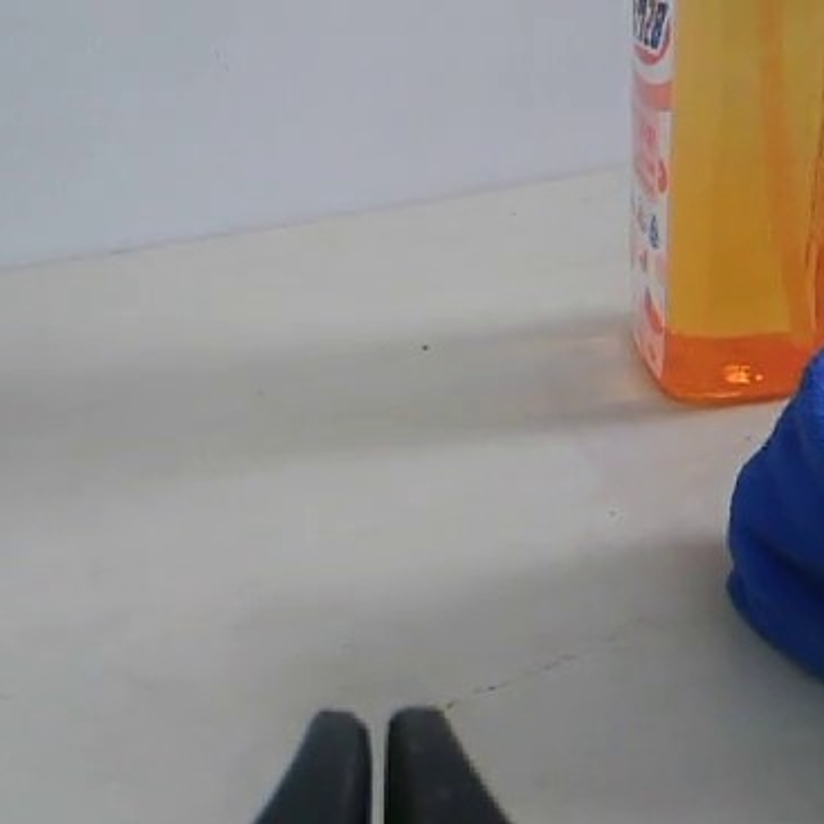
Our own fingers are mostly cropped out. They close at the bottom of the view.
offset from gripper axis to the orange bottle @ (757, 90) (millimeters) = right: 131, up: 68
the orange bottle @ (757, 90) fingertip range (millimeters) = 339
